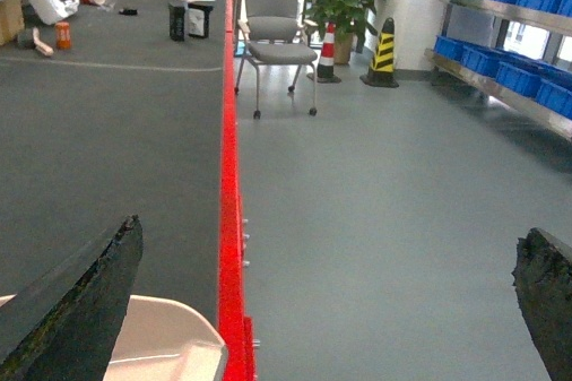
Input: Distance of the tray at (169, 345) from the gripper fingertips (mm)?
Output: 221 mm.
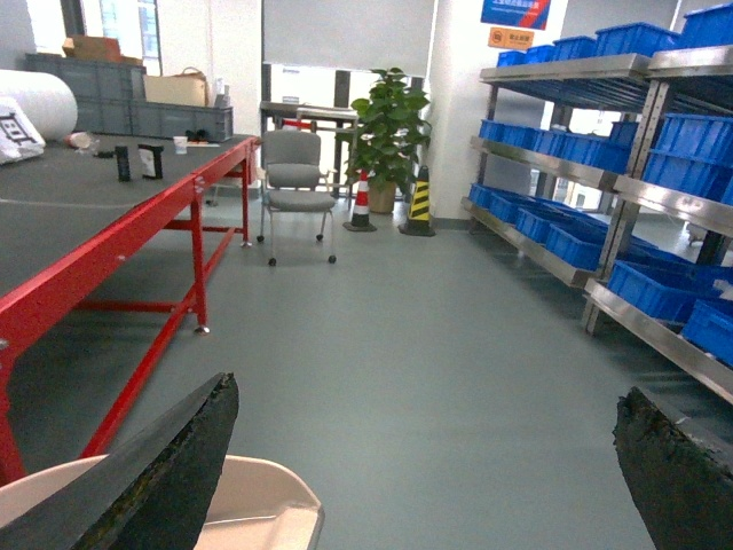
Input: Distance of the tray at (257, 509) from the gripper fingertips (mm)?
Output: 201 mm.
